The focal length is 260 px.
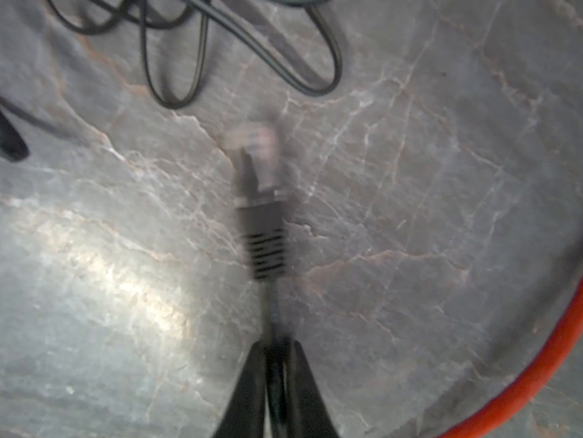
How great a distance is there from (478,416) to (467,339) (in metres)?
0.03

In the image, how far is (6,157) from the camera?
2.93 inches

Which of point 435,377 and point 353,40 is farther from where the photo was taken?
point 435,377

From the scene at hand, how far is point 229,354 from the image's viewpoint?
9.7 centimetres

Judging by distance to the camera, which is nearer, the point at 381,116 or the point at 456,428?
the point at 381,116

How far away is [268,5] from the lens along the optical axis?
75 millimetres

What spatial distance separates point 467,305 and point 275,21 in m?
0.11

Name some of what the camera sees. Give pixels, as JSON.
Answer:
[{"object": "plug", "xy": [258, 208]}, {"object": "black cable", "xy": [271, 305]}]

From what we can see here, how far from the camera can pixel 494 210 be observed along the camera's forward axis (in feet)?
0.32

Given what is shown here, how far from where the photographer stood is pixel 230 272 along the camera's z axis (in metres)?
0.09

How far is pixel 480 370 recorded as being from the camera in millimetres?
110

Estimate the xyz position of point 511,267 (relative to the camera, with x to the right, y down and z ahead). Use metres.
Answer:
(0.080, 0.016, 0.103)

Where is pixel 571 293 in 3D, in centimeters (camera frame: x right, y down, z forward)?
(10.6, 2.6, 10.8)

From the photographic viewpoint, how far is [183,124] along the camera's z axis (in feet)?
0.26

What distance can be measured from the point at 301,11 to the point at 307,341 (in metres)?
0.10

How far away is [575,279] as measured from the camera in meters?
0.11
